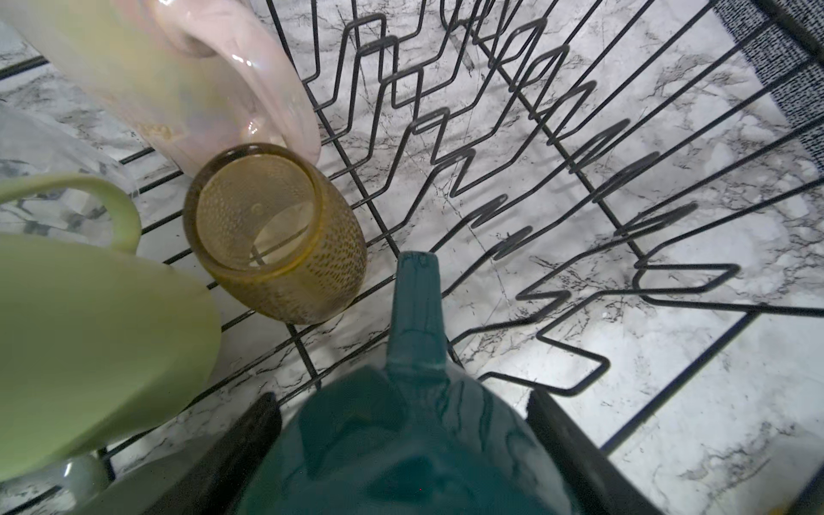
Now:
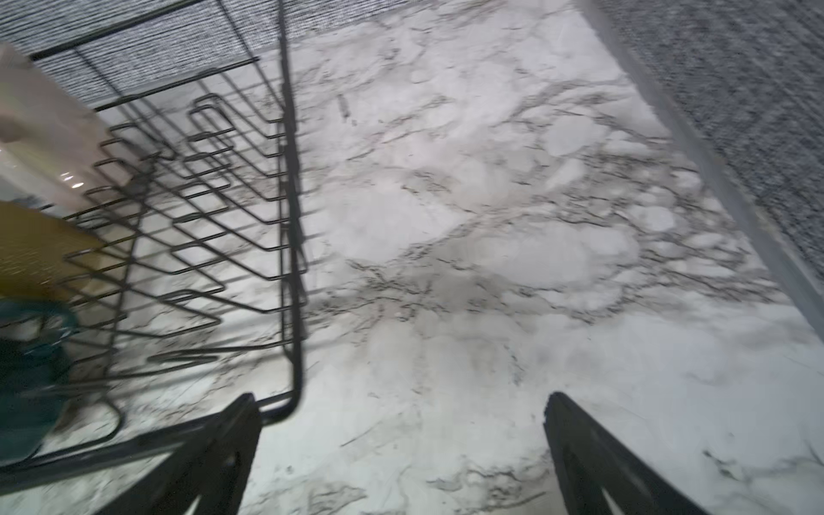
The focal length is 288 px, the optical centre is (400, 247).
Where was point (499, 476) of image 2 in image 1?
[734, 454]
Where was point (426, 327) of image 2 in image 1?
[636, 325]
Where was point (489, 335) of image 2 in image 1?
[693, 327]
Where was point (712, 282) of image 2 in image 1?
out of view
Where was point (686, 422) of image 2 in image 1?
out of view
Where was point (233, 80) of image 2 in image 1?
out of view
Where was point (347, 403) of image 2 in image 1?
[583, 417]
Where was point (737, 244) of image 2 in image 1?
out of view
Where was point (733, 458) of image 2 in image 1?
out of view
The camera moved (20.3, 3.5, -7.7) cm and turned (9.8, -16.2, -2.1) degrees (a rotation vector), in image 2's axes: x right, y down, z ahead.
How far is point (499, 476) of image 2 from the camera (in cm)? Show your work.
In image 1: (734, 454)
Lens distortion: small, but non-square pixels can throw off triangulation
Depth by eye ≈ 17.7 cm
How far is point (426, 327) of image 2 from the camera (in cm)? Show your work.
In image 1: (636, 325)
Lens distortion: small
Without the rotation = (636, 325) rotated by (-9.8, 16.2, 2.1) degrees = (848, 440)
Shift in x = 848 − 426 = 422 px
Pixels from centre = 848 − 400 = 448 px
Depth = (focal length × move right − pixels from centre × move ahead) ÷ shift = (288 × 20.3 − 448 × (-7.7)) ÷ 422 = (5846.4 − (-3449.6)) ÷ 422 = 9296 ÷ 422 = 22.0 cm
